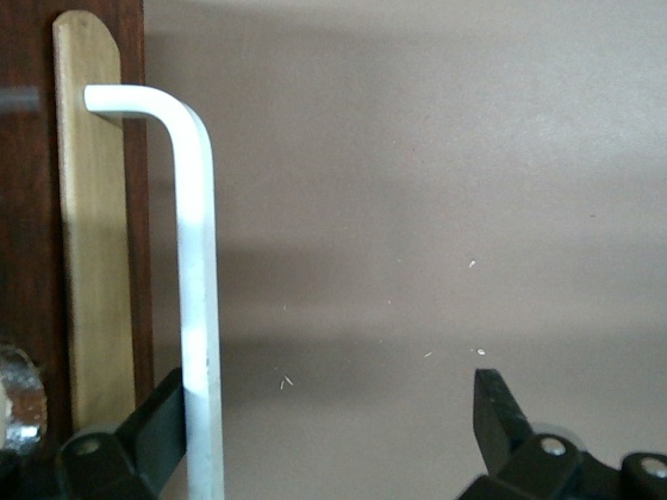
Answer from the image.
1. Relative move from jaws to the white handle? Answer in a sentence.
The gripper-frame move from the fingertips to the white handle is 6.7 centimeters to the left, 10.0 centimeters up and 2.0 centimeters back.
